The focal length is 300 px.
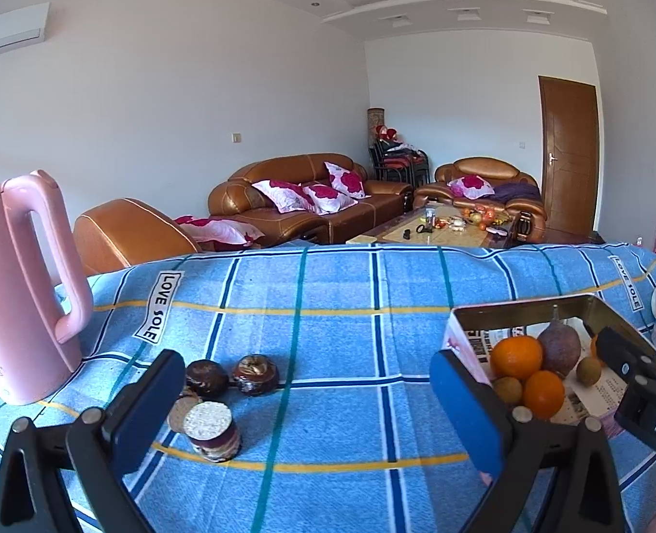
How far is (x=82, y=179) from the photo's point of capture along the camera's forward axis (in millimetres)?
1439

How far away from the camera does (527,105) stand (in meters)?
2.850

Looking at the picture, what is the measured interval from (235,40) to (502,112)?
3.383 metres

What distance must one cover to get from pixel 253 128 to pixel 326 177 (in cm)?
90.1

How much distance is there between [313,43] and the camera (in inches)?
114.96

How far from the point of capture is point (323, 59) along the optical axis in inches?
122.61

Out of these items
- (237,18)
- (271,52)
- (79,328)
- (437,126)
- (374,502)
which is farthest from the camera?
(437,126)

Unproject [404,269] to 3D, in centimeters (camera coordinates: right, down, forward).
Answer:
(8.2, 0.4, 31.1)

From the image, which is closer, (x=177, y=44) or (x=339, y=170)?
(x=177, y=44)

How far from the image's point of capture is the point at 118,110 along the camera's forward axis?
1.516 m

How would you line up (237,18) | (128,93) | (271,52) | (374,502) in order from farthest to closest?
(271,52) → (237,18) → (128,93) → (374,502)

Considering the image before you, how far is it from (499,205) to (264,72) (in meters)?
2.780

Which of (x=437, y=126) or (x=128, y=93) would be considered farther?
(x=437, y=126)

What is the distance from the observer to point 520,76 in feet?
8.937

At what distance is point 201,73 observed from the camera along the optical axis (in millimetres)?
1973

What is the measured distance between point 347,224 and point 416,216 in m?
0.572

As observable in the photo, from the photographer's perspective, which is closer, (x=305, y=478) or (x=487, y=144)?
(x=305, y=478)

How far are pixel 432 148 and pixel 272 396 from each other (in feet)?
14.161

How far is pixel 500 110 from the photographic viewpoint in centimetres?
310.1

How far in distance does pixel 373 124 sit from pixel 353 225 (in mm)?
2554

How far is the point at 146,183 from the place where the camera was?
185.8cm

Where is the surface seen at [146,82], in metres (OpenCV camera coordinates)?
(-1.358, -1.420, 1.620)

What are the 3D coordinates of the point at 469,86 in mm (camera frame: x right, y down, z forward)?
(2015, -2468, 3207)
